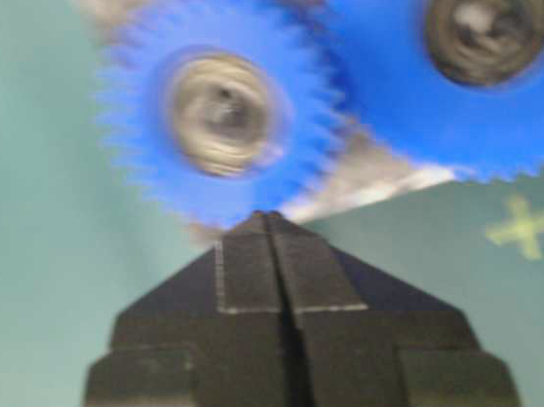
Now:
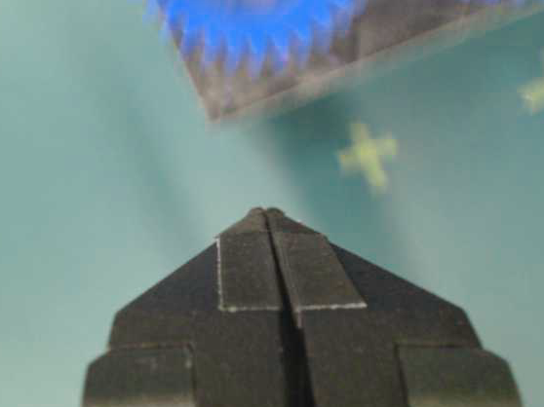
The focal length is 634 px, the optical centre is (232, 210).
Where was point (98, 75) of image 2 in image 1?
[115, 193]
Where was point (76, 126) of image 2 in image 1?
[91, 234]
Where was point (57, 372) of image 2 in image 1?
out of view
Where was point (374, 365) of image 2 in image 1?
on the gripper
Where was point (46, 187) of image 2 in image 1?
[59, 284]
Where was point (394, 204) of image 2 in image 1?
hidden
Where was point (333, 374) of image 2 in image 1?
on the gripper
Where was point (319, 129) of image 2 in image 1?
hidden
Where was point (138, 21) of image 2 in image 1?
hidden
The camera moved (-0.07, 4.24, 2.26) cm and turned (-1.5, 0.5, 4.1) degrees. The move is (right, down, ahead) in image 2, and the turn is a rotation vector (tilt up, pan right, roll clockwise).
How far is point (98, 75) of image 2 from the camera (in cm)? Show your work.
Match in image 1: (115, 193)
Lens distortion: small
With the camera's turn undone = (115, 193) rotated by (1.5, -0.5, -4.1) degrees = (108, 185)
Shift in y = 185 - 75 = 110 px
Pixels from centre = 185 - 210 = -25 px
Depth = (focal length × move down - pixels from centre × move ahead) / shift = (634 × 4.24 - (-25) × 2.26) / 110 = (2688.16 - (-56.5)) / 110 = 2744.66 / 110 = 25.0 cm
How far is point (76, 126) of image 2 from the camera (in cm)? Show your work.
Match in image 1: (91, 234)
Lens distortion: small
With the camera's turn undone = (91, 234) rotated by (1.5, -0.5, -4.1) degrees = (87, 228)
Shift in y = 228 - 126 = 102 px
Pixels from centre = 228 - 210 = 18 px
Depth = (focal length × move down - pixels from centre × move ahead) / shift = (634 × 4.24 - 18 × 2.26) / 102 = (2688.16 - 40.68) / 102 = 2647.48 / 102 = 26.0 cm
